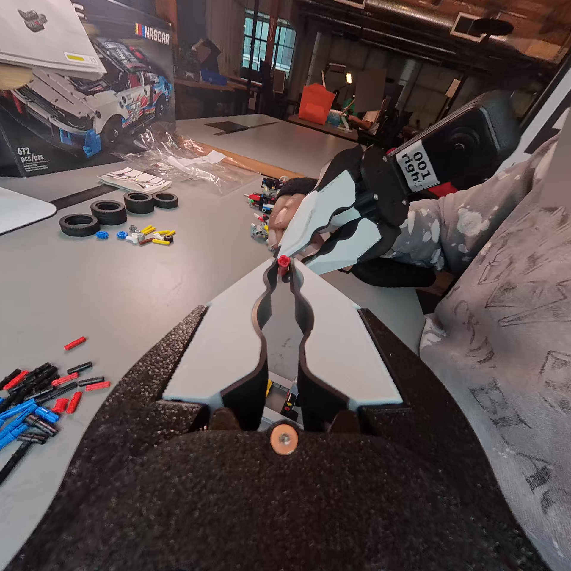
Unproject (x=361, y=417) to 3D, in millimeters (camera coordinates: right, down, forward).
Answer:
(19, 34, 61)

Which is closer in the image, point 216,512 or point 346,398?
point 216,512

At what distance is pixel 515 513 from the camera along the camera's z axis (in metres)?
0.16

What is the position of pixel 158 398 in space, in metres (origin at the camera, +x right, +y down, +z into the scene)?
(-0.034, 0.030, 0.064)

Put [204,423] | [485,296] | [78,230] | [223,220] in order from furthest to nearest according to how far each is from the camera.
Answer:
[223,220] > [78,230] > [485,296] > [204,423]

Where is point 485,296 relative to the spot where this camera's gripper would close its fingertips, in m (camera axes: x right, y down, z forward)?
(0.202, 0.026, 0.089)

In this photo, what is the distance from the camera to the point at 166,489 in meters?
0.04

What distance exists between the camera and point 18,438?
159 millimetres

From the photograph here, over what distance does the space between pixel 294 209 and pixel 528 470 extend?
0.25m

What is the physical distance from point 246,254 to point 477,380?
320 mm

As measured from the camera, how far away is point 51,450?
0.16m

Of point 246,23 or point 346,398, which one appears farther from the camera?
point 246,23

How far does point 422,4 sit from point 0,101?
22.848 feet

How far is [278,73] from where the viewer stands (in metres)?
4.19

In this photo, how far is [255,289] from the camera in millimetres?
106

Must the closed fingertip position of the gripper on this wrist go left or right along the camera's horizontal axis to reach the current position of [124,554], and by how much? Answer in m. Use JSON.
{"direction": "left", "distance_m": 0.025}

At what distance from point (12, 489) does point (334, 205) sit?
276mm

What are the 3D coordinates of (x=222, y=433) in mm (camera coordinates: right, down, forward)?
(-14, 32, 53)

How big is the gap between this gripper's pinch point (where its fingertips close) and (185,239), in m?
0.28

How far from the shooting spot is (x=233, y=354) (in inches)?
2.99

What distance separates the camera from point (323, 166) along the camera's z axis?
0.85 metres

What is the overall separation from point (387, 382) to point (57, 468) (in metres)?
0.22

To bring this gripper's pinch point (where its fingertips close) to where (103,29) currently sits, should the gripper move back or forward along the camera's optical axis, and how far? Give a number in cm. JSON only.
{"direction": "forward", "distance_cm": 27.5}

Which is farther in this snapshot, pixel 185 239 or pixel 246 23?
pixel 246 23

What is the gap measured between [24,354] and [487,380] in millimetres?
384

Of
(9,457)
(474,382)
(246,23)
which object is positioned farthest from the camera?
(246,23)

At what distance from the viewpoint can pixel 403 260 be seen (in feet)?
1.41
